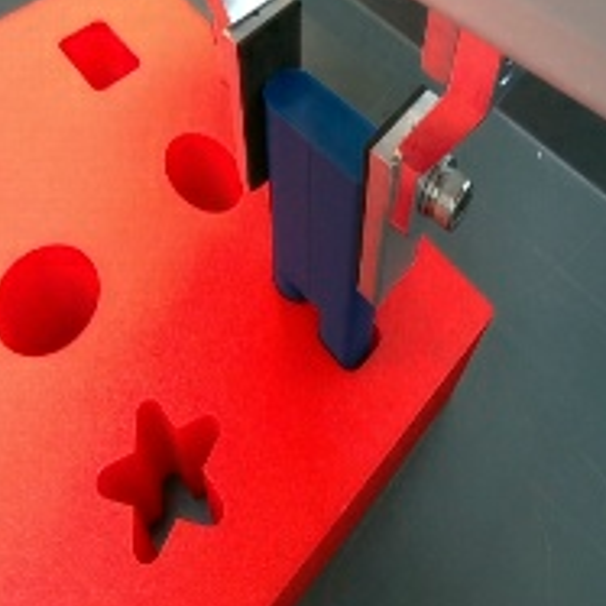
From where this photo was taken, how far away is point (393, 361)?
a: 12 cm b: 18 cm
b

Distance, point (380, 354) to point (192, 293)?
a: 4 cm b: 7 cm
b

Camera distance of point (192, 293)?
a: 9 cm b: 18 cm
b

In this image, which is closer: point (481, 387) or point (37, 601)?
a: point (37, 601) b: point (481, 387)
a

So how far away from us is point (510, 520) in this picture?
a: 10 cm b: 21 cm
b

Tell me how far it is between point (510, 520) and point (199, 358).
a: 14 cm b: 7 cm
a

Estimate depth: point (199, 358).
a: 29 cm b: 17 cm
b

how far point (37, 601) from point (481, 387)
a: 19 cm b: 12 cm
a

